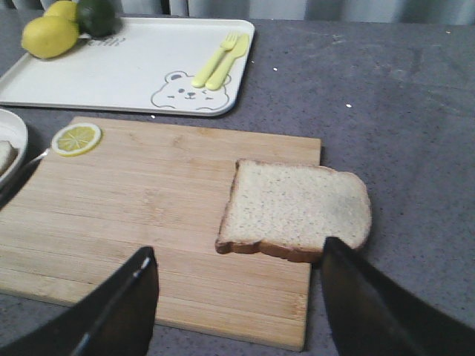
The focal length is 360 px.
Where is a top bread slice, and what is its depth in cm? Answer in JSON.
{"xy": [284, 207], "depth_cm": 35.5}
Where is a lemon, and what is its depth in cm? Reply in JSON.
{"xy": [76, 139], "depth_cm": 45.5}
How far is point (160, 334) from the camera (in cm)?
31.3
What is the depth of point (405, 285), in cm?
32.9
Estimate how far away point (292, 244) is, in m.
0.327
